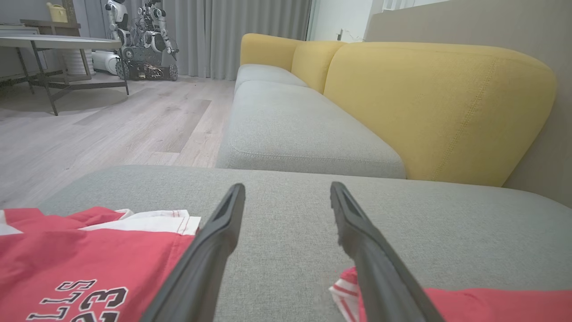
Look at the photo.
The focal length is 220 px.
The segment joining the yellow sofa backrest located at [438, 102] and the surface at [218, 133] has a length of 124.5 centimeters.
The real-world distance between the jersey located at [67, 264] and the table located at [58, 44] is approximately 186.7 centimeters.
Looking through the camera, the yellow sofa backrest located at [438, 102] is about 61.4 centimeters away.
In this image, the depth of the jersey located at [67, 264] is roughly 17.3 centimeters.
